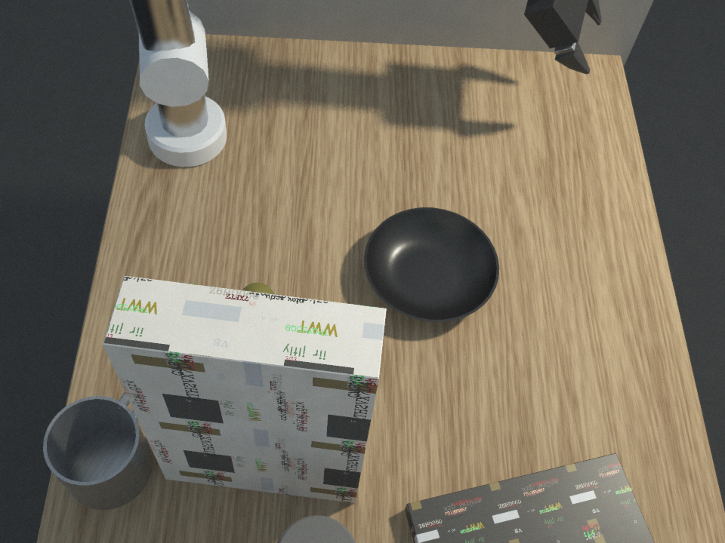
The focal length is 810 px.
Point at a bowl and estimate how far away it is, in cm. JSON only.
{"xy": [431, 265], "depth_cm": 94.1}
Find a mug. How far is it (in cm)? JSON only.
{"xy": [99, 452], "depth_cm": 80.1}
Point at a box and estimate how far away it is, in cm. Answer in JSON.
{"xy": [249, 385], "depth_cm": 57.6}
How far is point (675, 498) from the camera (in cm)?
81.6
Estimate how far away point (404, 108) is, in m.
1.07
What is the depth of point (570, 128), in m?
1.07
